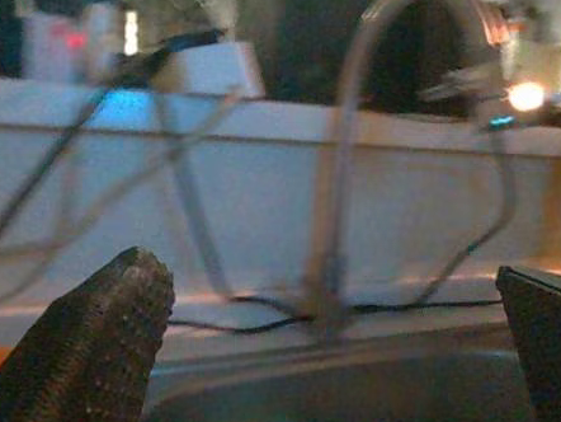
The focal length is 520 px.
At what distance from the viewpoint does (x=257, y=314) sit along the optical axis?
1.787 ft

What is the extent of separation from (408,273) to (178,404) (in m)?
0.329

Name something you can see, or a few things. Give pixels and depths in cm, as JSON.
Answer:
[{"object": "curved faucet", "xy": [344, 120], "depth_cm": 49.4}]

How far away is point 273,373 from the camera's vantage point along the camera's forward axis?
47.6cm

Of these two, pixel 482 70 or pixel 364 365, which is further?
pixel 364 365

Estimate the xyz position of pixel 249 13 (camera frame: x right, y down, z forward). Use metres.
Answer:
(-0.038, -0.240, 0.642)

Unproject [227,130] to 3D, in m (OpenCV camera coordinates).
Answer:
(-0.049, -0.074, 0.488)

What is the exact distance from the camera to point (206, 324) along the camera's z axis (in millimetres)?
525

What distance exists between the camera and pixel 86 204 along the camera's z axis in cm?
46.5

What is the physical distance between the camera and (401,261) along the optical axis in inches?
24.66

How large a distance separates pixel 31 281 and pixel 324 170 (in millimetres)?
297

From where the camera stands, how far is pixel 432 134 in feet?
1.861

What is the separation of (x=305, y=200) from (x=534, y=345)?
0.456 metres

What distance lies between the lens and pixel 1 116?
41.9cm

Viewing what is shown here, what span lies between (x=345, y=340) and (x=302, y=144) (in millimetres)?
209

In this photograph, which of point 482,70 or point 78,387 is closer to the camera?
point 78,387

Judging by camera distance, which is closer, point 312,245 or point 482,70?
point 482,70

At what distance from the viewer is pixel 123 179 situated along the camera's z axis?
18.59 inches
